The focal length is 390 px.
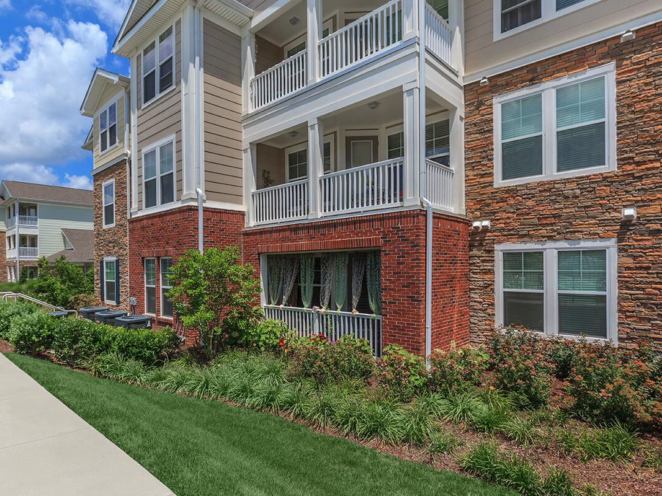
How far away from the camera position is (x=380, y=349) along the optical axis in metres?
8.11

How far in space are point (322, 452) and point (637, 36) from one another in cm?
861

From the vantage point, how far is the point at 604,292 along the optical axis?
7252 mm

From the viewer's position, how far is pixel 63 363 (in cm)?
842

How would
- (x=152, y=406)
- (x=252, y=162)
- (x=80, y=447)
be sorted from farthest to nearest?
(x=252, y=162) > (x=152, y=406) > (x=80, y=447)

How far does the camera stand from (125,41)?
11.8m

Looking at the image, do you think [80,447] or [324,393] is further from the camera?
[324,393]

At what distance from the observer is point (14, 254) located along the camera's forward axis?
30315 mm

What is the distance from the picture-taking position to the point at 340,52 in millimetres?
8884

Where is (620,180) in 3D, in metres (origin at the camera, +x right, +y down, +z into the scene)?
(5.15, -1.21, 7.13)

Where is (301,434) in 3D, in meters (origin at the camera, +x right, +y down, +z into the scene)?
(-0.40, 2.46, 5.06)

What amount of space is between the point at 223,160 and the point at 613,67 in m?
8.76

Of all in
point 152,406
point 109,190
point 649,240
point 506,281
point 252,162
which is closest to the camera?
point 152,406

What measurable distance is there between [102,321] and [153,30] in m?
8.76

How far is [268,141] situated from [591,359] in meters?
9.37

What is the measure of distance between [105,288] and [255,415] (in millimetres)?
11333

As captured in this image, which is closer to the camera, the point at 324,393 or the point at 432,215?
the point at 324,393

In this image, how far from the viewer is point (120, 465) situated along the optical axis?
3.87 metres

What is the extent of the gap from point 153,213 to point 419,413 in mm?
9379

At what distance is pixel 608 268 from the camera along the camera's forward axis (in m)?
7.19

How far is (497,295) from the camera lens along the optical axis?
331 inches

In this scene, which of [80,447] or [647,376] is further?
[647,376]

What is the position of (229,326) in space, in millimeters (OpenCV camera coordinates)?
(-2224, 1719, 8374)
